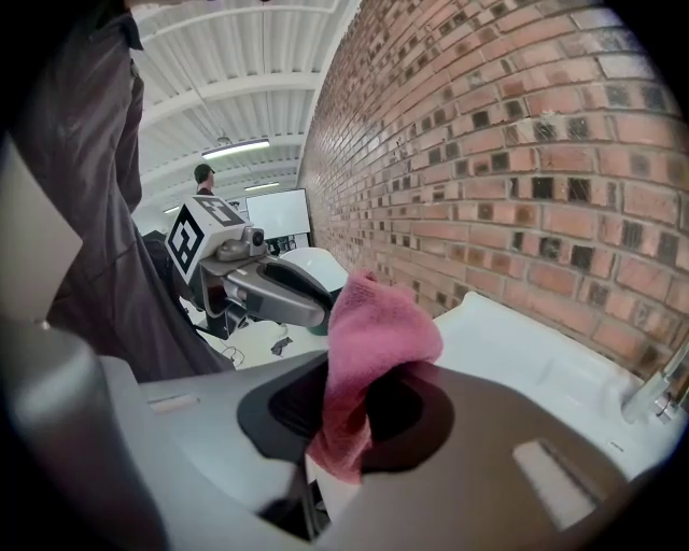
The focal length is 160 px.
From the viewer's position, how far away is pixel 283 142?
278.1 cm

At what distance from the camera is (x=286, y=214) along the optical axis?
314.1cm

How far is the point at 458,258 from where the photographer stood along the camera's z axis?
450 millimetres

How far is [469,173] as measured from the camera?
339 mm

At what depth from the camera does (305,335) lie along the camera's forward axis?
5.097 ft

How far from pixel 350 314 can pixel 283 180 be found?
551.8cm

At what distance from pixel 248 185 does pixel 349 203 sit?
4.729m

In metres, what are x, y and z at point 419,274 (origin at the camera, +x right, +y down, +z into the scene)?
(0.302, 0.015, 0.643)

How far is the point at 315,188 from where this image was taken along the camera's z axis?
2.296 metres

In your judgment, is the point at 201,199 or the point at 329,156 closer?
the point at 201,199

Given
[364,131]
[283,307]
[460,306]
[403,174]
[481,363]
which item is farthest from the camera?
[364,131]

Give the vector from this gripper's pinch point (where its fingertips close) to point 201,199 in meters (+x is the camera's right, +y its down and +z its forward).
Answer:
(-0.150, -0.131, 0.027)

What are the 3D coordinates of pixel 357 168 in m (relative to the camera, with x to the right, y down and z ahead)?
(0.072, -0.653, 0.931)

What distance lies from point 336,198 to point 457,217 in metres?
1.253

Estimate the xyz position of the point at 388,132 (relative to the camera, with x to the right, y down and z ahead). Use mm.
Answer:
(184, -615, 583)

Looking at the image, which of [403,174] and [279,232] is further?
[279,232]

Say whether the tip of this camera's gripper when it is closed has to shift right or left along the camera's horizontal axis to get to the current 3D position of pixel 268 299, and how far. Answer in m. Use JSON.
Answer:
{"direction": "left", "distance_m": 0.057}

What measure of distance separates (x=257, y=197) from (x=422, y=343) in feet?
12.501

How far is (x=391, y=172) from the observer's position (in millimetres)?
652

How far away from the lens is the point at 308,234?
3516mm

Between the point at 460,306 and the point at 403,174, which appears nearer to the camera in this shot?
the point at 460,306

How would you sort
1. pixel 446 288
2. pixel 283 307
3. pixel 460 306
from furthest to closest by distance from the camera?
pixel 446 288, pixel 460 306, pixel 283 307

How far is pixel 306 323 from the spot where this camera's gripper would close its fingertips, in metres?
0.036

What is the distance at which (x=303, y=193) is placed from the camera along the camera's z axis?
3.113m

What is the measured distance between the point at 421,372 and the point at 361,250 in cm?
113.4

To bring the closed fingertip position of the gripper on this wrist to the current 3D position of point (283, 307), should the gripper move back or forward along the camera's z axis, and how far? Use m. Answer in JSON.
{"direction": "forward", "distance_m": 0.020}

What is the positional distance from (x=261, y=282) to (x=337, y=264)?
67.16 inches
